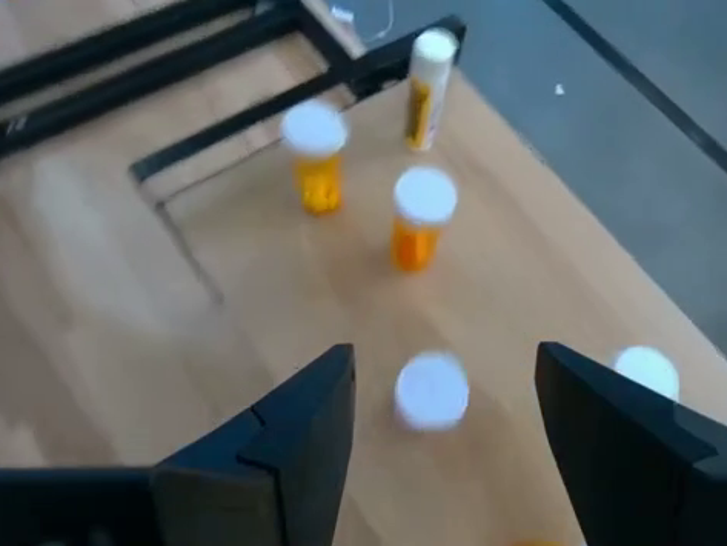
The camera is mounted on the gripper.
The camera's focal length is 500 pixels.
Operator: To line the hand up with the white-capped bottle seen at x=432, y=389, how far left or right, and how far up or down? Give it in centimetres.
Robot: 0.1 centimeters to the left / 4.4 centimeters down.
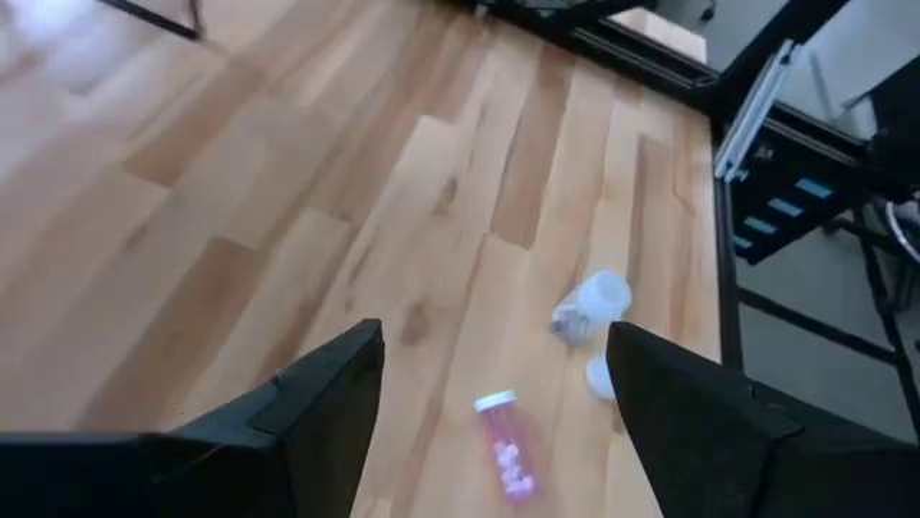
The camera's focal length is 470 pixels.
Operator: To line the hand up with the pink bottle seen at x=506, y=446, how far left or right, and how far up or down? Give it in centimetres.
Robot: 1.8 centimeters to the right / 16.2 centimeters down.
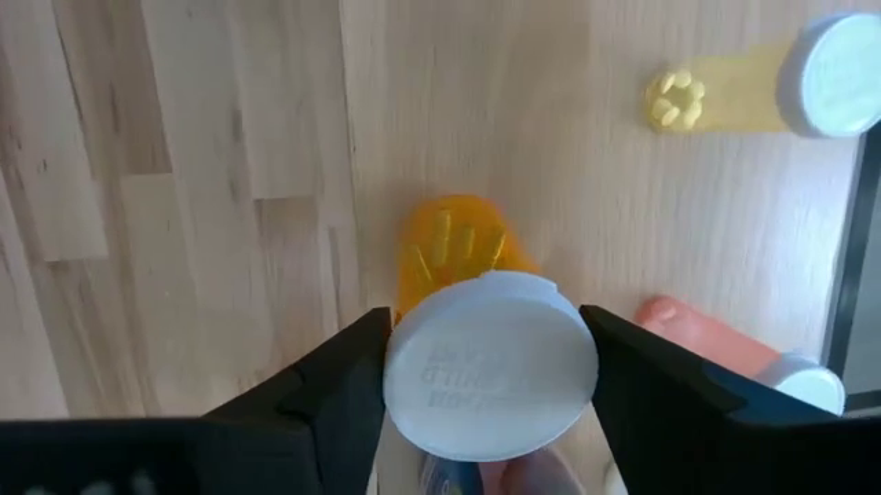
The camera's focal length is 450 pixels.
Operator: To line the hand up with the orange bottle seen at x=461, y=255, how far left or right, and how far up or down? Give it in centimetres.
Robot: 0.7 centimeters to the left / 1.1 centimeters up.
